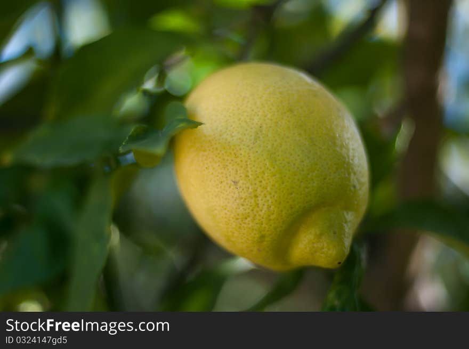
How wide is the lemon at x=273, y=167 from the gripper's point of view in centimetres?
6.7 cm
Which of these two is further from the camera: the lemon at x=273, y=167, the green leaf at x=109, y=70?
The green leaf
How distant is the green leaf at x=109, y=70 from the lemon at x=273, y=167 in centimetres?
11.0 cm
